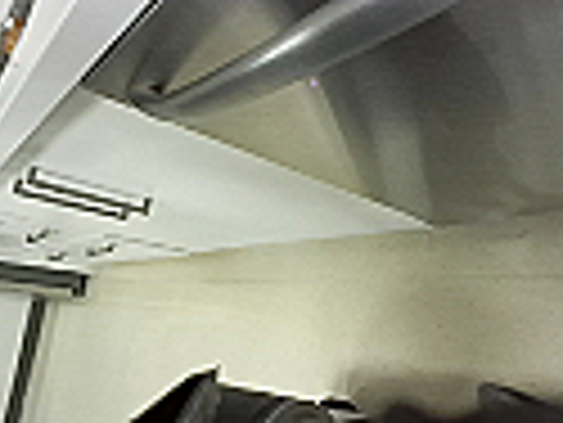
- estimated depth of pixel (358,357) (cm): 101
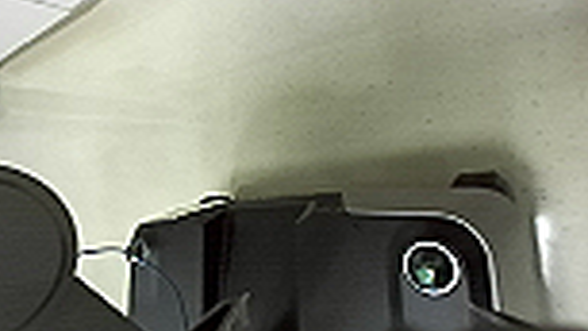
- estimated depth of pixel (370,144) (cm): 67
